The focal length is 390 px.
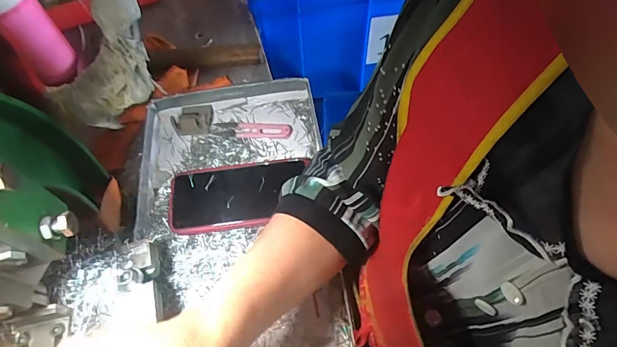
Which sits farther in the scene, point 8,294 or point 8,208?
point 8,294

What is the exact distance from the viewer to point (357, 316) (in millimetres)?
351

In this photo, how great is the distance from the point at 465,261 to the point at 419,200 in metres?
0.046

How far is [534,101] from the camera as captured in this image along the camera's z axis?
0.543ft

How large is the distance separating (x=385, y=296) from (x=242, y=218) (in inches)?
7.65

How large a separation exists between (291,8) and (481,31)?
1.415 ft

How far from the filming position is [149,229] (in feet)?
1.367

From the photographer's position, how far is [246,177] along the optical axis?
44.8 centimetres

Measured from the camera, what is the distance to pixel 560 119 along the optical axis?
0.161m

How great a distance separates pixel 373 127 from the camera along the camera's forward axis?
26.7 centimetres

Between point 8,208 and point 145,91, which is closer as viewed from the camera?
point 8,208

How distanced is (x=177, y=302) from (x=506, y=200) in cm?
32.9

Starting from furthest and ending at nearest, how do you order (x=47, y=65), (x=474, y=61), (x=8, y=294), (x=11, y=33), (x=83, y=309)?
1. (x=47, y=65)
2. (x=11, y=33)
3. (x=83, y=309)
4. (x=8, y=294)
5. (x=474, y=61)

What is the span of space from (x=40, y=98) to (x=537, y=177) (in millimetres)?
411

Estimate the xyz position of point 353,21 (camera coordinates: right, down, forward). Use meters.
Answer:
(0.073, -0.245, 0.622)

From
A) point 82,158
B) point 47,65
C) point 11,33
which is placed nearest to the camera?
point 82,158

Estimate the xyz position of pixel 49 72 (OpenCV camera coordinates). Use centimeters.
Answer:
(-37.3, -14.5, 55.5)

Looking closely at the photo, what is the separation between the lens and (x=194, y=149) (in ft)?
1.611

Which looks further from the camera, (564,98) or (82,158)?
(82,158)

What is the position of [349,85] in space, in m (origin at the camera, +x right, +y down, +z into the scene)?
(0.078, -0.169, 0.743)

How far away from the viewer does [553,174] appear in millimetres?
164

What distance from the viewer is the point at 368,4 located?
23.59 inches

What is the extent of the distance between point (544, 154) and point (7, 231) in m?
0.276
